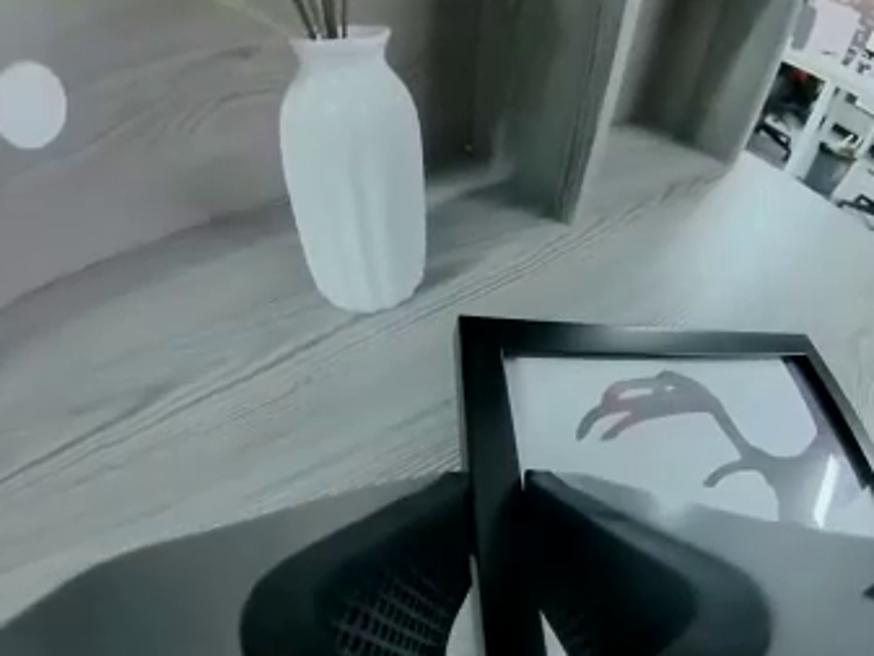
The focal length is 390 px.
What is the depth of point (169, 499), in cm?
11.7
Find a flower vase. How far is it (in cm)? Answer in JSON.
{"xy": [354, 164], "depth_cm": 14.2}
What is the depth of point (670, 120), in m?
0.431
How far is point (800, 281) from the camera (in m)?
0.251
